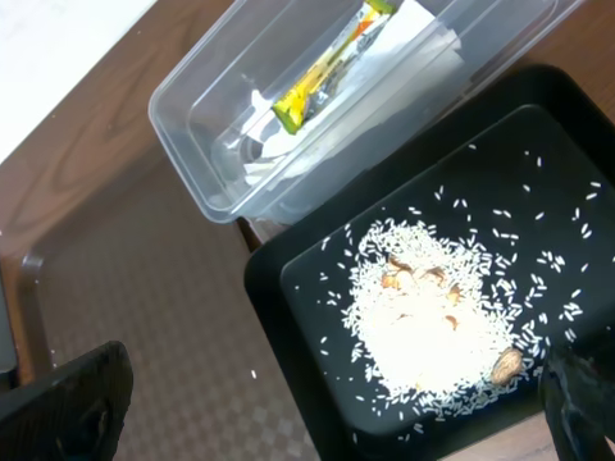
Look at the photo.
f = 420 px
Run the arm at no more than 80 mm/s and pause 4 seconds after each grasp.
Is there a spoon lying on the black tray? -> No, there isn't one.
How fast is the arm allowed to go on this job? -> The arm may go no faster than 80 mm/s.
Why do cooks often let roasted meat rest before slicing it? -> Resting helps the meat hold on to more of its juices when it's cut.
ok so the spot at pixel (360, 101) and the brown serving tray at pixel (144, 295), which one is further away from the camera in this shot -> The brown serving tray
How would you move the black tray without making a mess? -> Keep it level and move it slowly so the loose grains don't slide or spill.
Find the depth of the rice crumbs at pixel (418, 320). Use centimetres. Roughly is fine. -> 30 centimetres
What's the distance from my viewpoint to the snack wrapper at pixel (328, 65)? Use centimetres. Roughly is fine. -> 34 centimetres
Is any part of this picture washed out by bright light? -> Yes, the middle of the white pile is overexposed, so its grains blur together.
